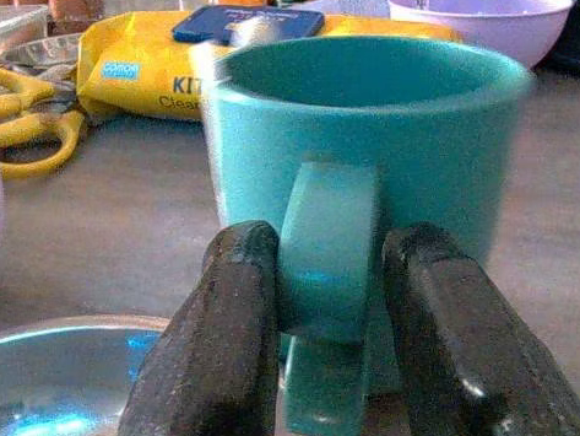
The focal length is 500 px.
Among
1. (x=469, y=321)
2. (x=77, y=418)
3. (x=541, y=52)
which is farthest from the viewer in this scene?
(x=541, y=52)

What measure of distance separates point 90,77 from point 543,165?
0.29 meters

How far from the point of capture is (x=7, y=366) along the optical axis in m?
0.15

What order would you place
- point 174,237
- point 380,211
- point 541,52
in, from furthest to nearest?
point 541,52, point 174,237, point 380,211

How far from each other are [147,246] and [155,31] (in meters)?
0.18

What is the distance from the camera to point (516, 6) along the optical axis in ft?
1.33

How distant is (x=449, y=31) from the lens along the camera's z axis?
31.9 cm

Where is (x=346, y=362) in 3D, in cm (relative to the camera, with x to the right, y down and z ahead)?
(1.1, 2.7, 9.3)

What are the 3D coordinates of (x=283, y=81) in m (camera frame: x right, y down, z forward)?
(-0.002, -0.044, 0.162)

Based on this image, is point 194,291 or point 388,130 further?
point 388,130

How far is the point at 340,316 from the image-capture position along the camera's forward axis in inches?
3.27

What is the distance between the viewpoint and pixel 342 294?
0.270ft

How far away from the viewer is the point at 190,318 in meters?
0.07

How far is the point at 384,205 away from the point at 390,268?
0.071 ft

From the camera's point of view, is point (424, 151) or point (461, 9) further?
point (461, 9)

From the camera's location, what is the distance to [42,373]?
5.78 inches

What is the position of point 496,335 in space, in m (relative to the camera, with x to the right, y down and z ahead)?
(0.026, 0.015, 0.061)

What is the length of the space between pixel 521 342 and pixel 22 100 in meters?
0.34

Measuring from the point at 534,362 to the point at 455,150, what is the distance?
57 mm

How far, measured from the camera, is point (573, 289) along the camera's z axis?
0.595 feet

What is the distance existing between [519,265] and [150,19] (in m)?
0.30

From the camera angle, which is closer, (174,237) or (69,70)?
(174,237)

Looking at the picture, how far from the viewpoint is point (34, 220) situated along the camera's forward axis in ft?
0.85
